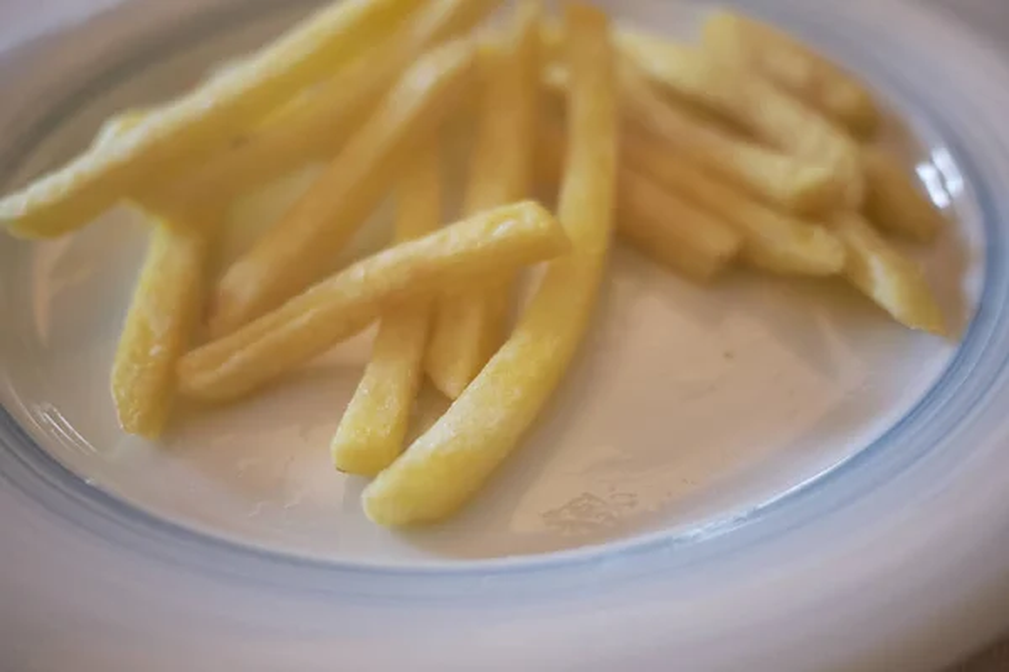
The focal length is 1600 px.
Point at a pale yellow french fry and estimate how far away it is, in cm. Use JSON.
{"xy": [370, 296], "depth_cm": 25.7}
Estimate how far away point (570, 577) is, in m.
0.229
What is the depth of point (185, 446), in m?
0.259
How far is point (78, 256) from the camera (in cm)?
29.5
